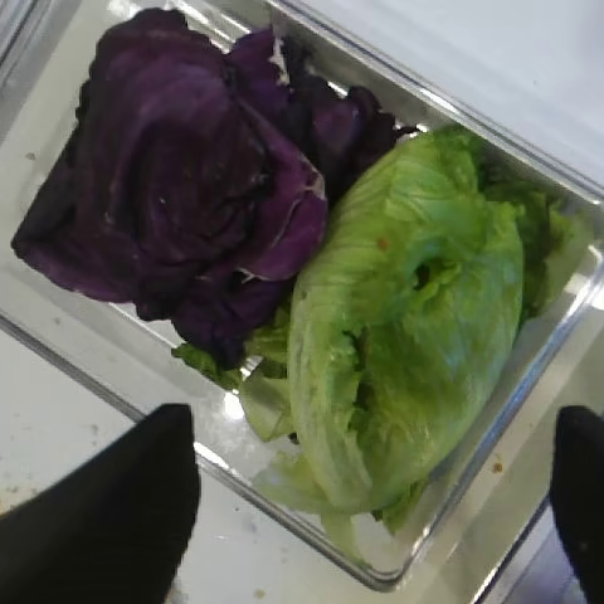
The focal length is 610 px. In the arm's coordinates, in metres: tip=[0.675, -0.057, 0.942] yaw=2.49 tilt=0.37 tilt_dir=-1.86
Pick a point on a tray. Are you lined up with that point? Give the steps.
Tray: at (33, 68)
Spot straight below the gripper: (405, 379)
Gap right in the picture ≈ -0.151 m
Gap up in the picture ≈ 0.112 m
Picture right, in the arm's axes = (cos(yaw), sin(yaw)) = (cos(2.49), sin(2.49)) = (-0.795, 0.606)
Picture up, in the arm's axes = (-sin(yaw), cos(yaw)) = (-0.606, -0.795)
Move = gap right · picture right + gap up · picture up = -0.151 · (-0.795, 0.606) + 0.112 · (-0.606, -0.795) = (0.052, -0.181) m
New position = tip + move = (0.675, -0.057) + (0.052, -0.181) = (0.727, -0.238) m
Distance to move = √(0.052² + (-0.181)²) = 0.188 m
Lined up (within 0.02 m)? 0.188 ≥ 0.02, so no
